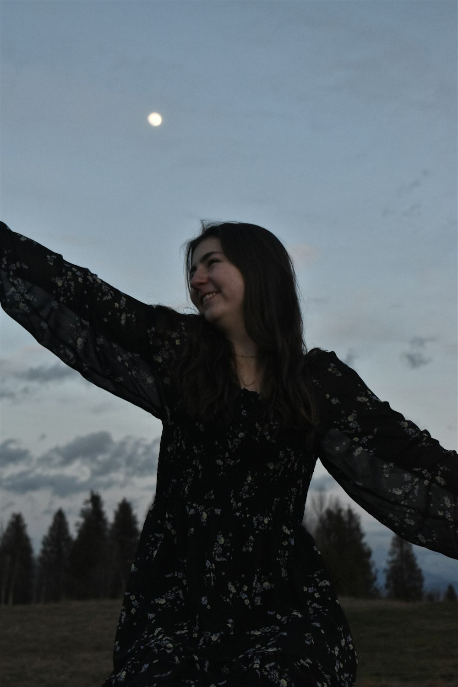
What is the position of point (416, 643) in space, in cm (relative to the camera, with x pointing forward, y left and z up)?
(854, -226, -363)

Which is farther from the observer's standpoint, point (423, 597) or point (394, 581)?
point (394, 581)

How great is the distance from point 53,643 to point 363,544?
26.2 meters

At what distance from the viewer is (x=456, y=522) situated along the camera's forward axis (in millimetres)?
2934

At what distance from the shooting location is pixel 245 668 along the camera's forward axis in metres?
2.30

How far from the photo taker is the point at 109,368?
3115 millimetres

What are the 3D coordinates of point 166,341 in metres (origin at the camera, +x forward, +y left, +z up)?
(3.08, 0.27, 0.01)

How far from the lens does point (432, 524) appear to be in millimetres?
2977

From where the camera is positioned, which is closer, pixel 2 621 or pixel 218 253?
pixel 218 253

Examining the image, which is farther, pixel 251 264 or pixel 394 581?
pixel 394 581

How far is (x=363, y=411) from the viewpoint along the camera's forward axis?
3045 millimetres

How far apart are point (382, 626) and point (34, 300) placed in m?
8.67

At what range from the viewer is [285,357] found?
3.02 meters

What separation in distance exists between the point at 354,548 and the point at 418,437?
1015 inches

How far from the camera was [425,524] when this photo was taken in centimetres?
299

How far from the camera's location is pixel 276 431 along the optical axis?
286cm

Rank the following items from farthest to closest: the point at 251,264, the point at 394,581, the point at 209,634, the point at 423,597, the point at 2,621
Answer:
the point at 394,581 → the point at 423,597 → the point at 2,621 → the point at 251,264 → the point at 209,634

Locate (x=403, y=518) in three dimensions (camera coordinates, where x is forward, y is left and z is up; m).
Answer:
(3.03, -0.75, -0.75)

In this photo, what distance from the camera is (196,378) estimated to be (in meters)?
2.90

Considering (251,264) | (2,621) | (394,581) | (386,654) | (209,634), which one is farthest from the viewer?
(394,581)

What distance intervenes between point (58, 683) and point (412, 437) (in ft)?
19.1

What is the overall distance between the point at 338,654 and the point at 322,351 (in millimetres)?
1279

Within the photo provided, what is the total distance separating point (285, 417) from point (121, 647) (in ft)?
3.55
